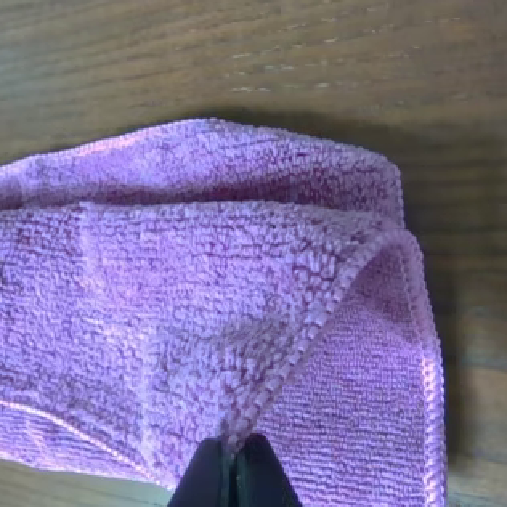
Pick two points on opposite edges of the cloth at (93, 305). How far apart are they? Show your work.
Actual span ≈ 12.6 cm
Edge pixels: (68, 470), (120, 137)
Apparent span = √((120 − 68)² + (470 − 137)²) = 337 px
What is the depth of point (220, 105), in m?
0.185
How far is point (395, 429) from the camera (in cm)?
14.6
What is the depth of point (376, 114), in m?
0.161
